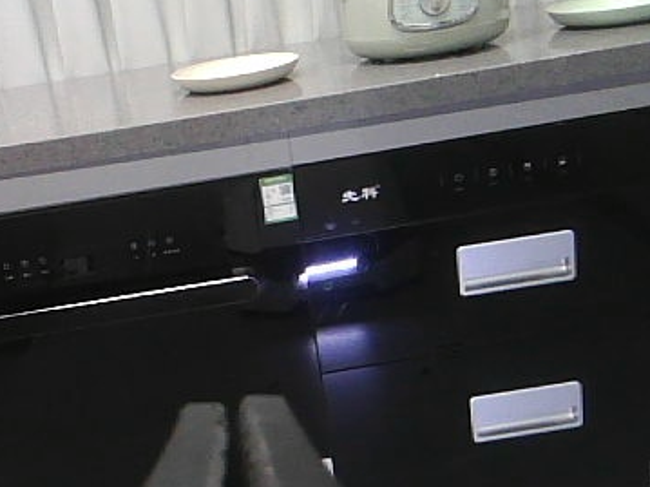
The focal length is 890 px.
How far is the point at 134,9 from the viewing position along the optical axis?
1.73 metres

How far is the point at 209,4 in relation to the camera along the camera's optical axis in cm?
174.2

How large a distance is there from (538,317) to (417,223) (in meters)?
0.24

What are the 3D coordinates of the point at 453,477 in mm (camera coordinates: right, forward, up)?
(192, 1397, -354)

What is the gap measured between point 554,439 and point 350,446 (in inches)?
12.15

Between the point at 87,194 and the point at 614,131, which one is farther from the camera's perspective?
the point at 614,131

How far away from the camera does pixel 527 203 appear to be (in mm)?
1282

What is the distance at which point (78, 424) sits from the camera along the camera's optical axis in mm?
1257

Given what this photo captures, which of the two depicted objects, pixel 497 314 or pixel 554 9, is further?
pixel 554 9

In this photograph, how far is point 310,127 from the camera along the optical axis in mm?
1174

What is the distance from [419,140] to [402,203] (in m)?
0.09

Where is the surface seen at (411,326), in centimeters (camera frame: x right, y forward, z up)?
(12.1, 129.0, -11.8)

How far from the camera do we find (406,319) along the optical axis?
4.214 feet

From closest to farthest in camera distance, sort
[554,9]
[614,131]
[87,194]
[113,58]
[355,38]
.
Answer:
[87,194] → [614,131] → [355,38] → [554,9] → [113,58]

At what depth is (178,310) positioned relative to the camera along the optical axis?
1.22 m

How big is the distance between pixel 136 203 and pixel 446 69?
45.2 centimetres

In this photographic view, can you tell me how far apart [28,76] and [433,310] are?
96.2cm

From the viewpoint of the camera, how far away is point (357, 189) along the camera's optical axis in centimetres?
120.6

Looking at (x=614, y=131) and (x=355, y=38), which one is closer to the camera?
(x=614, y=131)

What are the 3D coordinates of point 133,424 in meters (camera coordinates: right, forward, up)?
(-0.274, 1.268, -0.260)

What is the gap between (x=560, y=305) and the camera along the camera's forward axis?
1.34m

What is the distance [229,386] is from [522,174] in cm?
50.2

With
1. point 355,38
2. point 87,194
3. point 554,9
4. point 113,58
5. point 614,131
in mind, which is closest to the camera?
point 87,194
